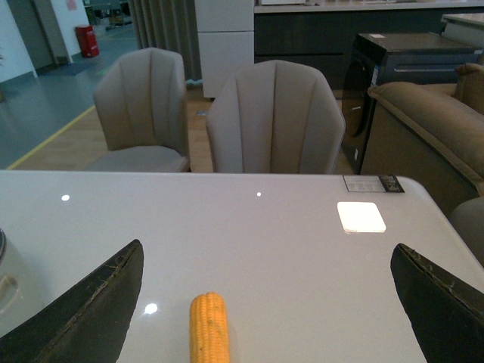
From the camera's perspective on the wrist, up or down to point at the corn at x=208, y=327?
=> Down.
What's the left-right separation from the fingertips to the corn at x=208, y=327, in meters?
=> Left by 0.052m.
If I'm looking through this camera, how far away is the corn at x=208, y=327, in meters?
=> 0.385m.
